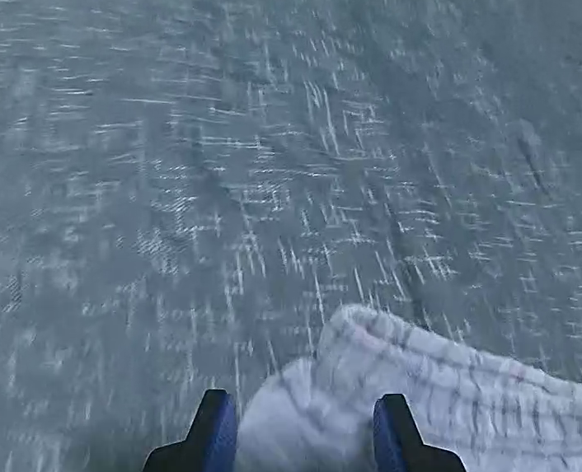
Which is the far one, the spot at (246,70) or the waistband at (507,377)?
The spot at (246,70) is farther.

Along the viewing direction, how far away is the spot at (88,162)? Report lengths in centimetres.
It's about 18.6 cm away.

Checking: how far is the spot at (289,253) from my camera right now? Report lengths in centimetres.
It's about 18.4 cm away.

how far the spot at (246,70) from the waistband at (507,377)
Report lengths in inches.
Estimated: 7.3 in.

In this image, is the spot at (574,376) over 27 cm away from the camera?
Nope.

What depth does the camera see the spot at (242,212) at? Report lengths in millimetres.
190 mm from the camera.

